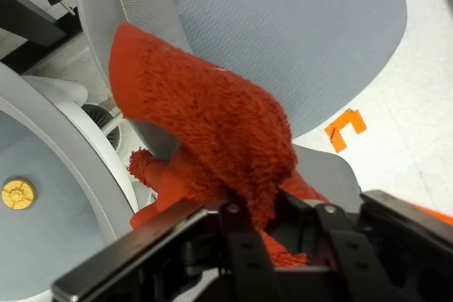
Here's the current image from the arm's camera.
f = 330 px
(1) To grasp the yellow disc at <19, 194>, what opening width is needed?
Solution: 3.0 in
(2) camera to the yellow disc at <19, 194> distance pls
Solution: 30.6 in
